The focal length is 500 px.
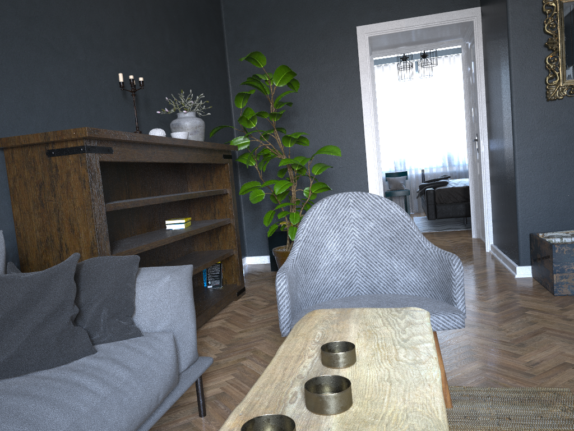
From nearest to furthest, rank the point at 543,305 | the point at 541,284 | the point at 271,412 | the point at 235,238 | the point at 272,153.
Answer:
the point at 271,412 < the point at 543,305 < the point at 541,284 < the point at 235,238 < the point at 272,153

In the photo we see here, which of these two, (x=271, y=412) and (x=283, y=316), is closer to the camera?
(x=271, y=412)

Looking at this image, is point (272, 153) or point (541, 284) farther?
point (272, 153)

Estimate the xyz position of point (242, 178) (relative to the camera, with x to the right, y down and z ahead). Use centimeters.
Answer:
(-47, -48, 529)

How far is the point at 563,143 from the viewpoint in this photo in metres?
3.54

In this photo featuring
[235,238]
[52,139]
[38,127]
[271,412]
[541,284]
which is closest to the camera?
[271,412]

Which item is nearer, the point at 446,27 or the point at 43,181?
the point at 43,181

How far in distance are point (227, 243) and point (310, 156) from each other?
161cm

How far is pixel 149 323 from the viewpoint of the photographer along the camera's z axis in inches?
69.1

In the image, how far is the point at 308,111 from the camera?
505 centimetres

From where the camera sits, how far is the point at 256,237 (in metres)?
5.33

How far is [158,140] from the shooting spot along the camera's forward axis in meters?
2.61

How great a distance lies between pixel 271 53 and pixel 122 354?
4.16 metres

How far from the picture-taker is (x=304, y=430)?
685 millimetres

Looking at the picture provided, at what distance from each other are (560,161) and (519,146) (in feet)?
0.96

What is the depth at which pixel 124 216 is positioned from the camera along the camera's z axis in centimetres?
302

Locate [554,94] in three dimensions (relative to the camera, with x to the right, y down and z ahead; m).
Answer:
(1.88, -0.91, 3.49)

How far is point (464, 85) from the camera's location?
5.56 meters

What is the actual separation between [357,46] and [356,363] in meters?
4.48

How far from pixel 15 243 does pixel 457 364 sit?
2.05 meters

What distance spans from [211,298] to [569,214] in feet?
8.66

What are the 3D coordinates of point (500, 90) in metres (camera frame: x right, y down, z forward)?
(1.69, -1.05, 3.92)

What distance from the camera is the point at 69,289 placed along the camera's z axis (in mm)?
1477
